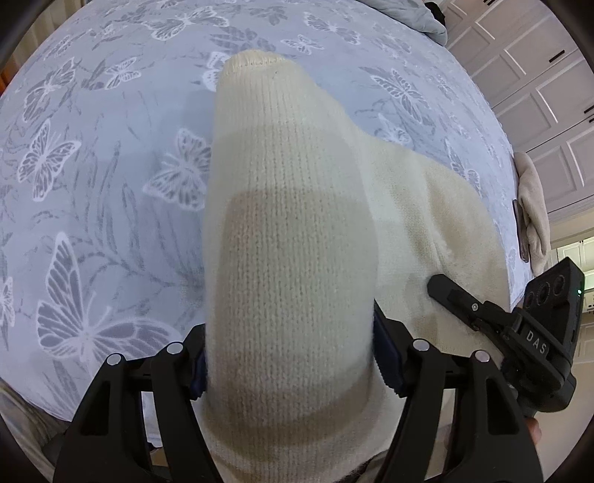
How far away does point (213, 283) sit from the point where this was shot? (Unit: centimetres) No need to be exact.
8
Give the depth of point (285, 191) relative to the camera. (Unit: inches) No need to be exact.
3
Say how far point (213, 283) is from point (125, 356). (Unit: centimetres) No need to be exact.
13
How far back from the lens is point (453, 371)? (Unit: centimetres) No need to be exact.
6
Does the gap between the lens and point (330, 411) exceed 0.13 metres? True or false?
false
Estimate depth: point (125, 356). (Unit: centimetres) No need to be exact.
12
